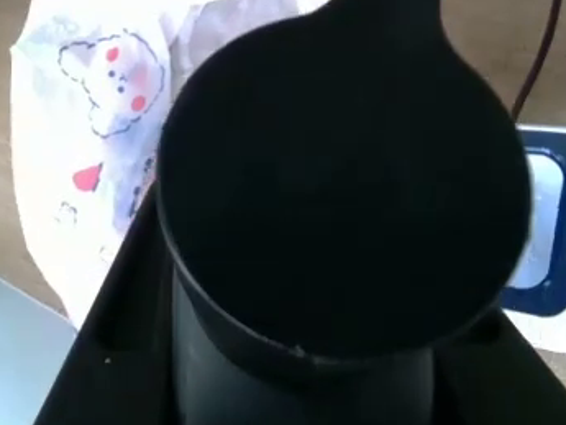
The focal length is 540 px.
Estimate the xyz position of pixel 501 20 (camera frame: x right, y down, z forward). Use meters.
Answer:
(0.135, -0.120, 0.350)

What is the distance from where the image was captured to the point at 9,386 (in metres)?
1.267

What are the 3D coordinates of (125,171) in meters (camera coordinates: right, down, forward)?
(-0.129, -0.034, 0.428)

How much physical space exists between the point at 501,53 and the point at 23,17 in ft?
1.501

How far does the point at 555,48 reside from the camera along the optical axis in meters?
0.336

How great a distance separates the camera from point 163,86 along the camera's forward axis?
451 mm

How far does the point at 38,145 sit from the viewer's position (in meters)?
0.406

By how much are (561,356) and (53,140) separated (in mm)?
380

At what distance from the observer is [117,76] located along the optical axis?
1.478 ft

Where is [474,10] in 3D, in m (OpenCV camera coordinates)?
(0.122, -0.129, 0.357)

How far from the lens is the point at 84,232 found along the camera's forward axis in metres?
0.390

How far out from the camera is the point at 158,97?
45.0cm

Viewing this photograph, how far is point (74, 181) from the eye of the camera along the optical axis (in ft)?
1.348

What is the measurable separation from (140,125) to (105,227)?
96 millimetres

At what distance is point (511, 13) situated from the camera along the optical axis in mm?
348
